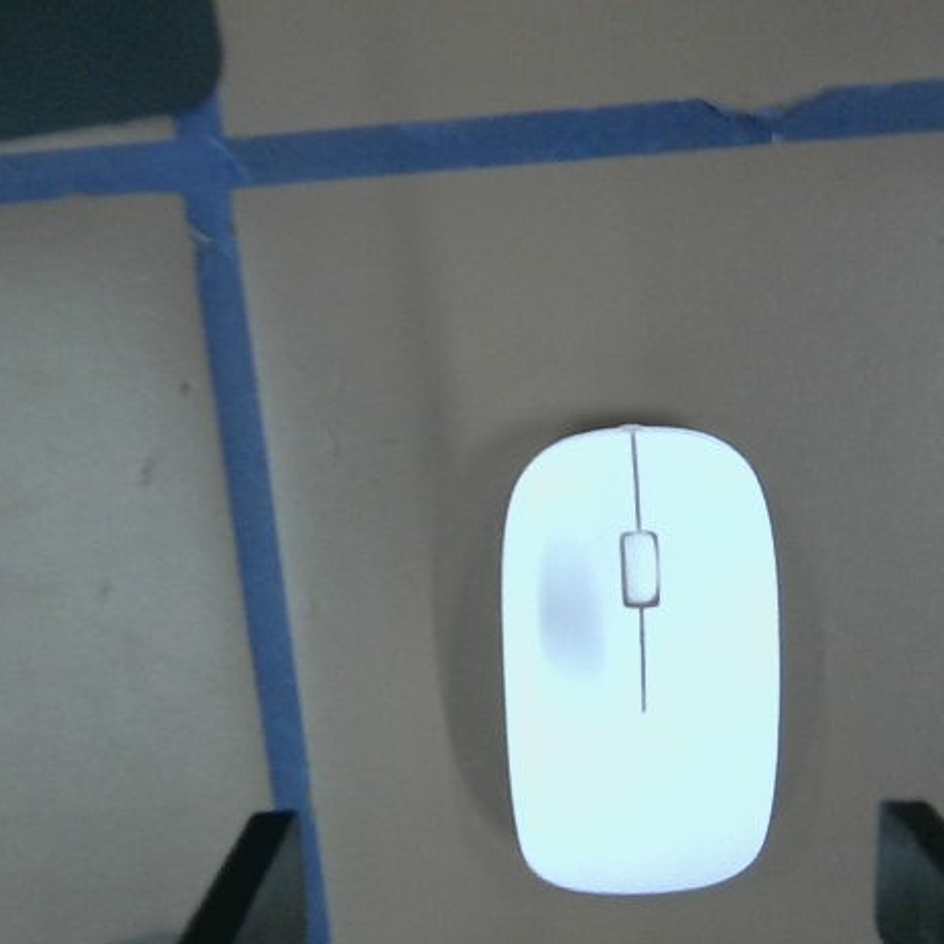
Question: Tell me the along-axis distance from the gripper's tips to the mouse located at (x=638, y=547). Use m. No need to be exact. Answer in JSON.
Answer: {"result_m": 0.04}

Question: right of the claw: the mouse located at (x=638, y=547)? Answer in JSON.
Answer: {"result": true}

